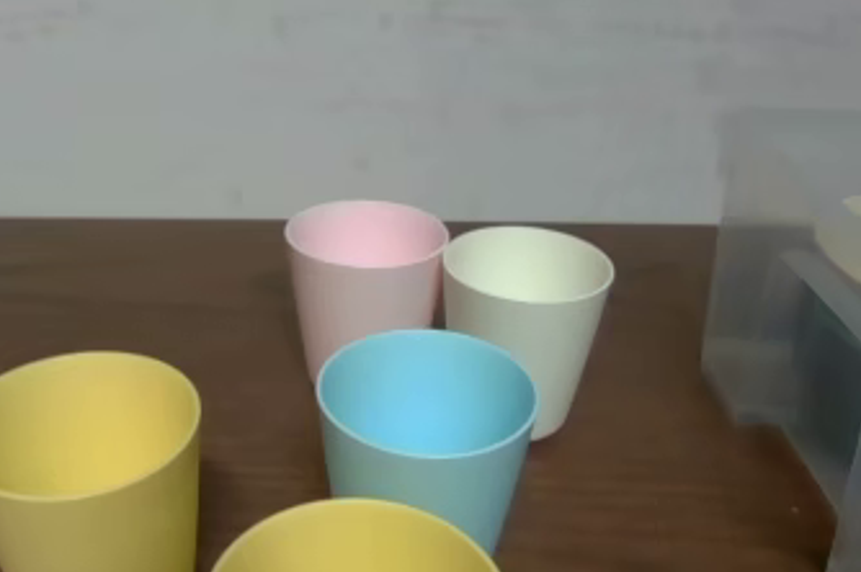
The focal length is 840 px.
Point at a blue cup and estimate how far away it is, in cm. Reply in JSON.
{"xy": [426, 398], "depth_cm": 32.2}
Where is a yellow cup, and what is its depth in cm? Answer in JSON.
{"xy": [73, 444], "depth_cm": 29.3}
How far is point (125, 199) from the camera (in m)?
0.584
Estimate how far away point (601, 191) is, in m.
0.602
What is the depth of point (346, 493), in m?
0.284
